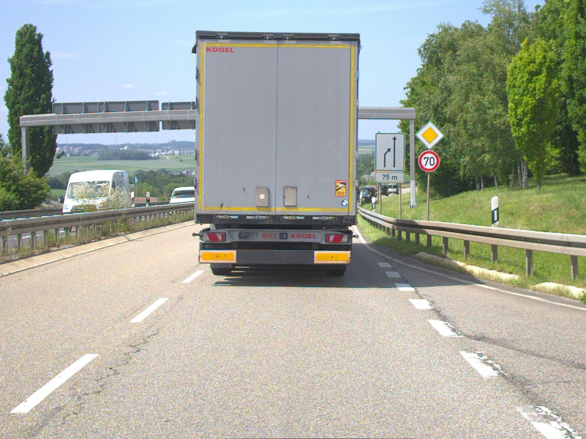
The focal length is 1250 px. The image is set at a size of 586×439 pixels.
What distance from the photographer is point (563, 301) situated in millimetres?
17745

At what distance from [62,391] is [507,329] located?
6195 millimetres

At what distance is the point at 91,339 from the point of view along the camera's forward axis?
12864 mm

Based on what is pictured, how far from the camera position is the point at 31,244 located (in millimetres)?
27805

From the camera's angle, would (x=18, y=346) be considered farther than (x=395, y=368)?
Yes

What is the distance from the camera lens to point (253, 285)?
20115 mm

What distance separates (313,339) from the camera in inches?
517

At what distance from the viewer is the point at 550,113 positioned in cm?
5260

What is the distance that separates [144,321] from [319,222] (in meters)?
5.04

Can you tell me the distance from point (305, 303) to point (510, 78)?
1906 inches

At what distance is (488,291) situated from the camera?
19.4 metres

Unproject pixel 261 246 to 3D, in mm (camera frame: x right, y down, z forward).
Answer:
(-499, 424, 20100)

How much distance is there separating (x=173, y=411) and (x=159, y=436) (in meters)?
0.84

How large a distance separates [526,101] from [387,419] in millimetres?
45315

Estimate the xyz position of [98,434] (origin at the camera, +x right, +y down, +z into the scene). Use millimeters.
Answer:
(-1232, 1350, 7963)

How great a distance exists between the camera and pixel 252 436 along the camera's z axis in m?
7.91

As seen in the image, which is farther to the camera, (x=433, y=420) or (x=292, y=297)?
(x=292, y=297)

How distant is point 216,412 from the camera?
28.8ft

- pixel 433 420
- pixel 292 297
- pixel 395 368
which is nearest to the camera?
pixel 433 420

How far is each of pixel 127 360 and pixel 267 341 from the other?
76.8 inches

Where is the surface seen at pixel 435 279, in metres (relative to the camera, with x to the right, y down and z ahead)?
(2.50, 1.05, 22.00)

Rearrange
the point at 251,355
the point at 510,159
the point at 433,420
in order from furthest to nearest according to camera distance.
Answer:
the point at 510,159, the point at 251,355, the point at 433,420

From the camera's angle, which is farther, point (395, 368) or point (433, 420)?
point (395, 368)
